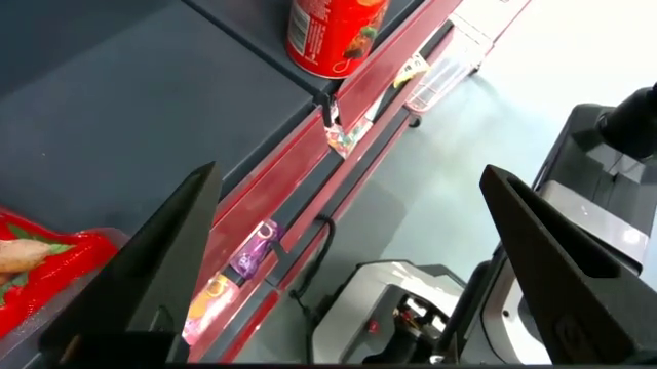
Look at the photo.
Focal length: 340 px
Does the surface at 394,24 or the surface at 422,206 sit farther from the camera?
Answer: surface at 422,206
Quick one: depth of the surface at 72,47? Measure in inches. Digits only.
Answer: 9.0
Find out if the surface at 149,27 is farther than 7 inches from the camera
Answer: Yep
